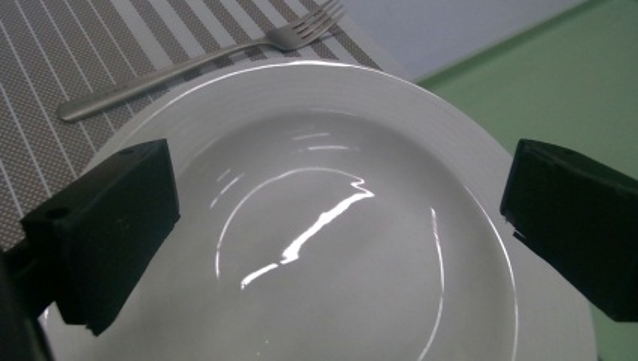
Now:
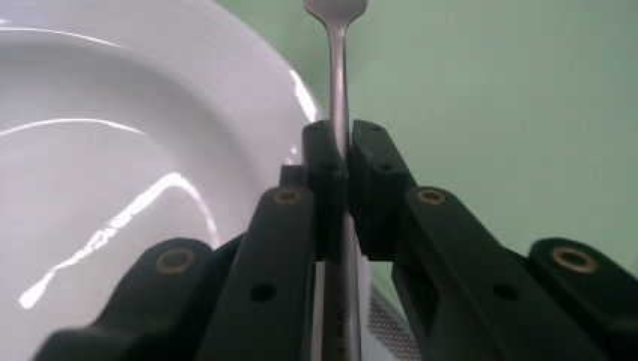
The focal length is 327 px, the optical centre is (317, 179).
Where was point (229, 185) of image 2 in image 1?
[464, 222]
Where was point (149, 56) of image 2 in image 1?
[418, 130]
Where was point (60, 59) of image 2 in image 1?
[362, 126]
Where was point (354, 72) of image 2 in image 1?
hidden
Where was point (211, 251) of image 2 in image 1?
on the gripper
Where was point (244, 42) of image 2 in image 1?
[478, 130]
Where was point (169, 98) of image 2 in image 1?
[424, 158]
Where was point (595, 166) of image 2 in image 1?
out of view
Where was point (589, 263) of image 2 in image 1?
on the gripper
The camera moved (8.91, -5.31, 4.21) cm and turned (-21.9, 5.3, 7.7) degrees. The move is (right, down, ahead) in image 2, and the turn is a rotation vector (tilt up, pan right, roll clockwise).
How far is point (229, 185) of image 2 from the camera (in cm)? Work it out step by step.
In image 1: (464, 222)
Lens distortion: small
Without the rotation = (464, 222) rotated by (21.9, -5.3, -7.7) degrees = (429, 78)
Disparity in x = 429 − 229 = 200 px
Pixels from centre = 429 − 317 = 112 px
Depth = (focal length × move right − pixels from centre × move ahead) ÷ disparity = (327 × 8.91 − 112 × 4.21) ÷ 200 = (2913.57 − 471.52) ÷ 200 = 2442.05 ÷ 200 = 12.2 cm
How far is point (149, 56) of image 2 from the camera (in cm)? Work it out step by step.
In image 1: (418, 130)
Lens distortion: small
Without the rotation = (418, 130) rotated by (21.9, -5.3, -7.7) degrees = (381, -23)
Disparity in x = 381 − 149 = 232 px
Pixels from centre = 381 − 317 = 64 px
Depth = (focal length × move right − pixels from centre × move ahead) ÷ disparity = (327 × 8.91 − 64 × 4.21) ÷ 232 = (2913.57 − 269.44) ÷ 232 = 2644.13 ÷ 232 = 11.4 cm
